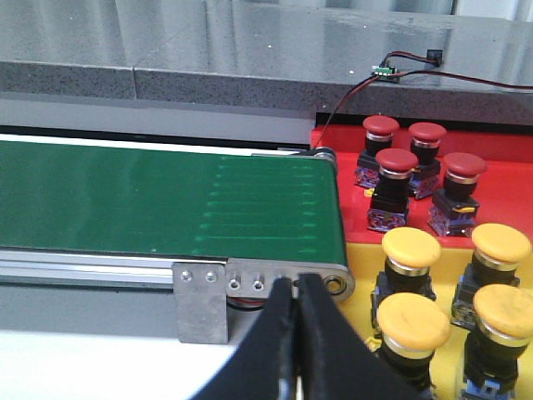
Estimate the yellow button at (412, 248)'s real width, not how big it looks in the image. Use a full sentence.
The yellow button at (412, 248) measures 36 mm across.
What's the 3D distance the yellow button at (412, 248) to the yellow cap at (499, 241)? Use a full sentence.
distance from the yellow button at (412, 248) to the yellow cap at (499, 241) is roughly 63 mm
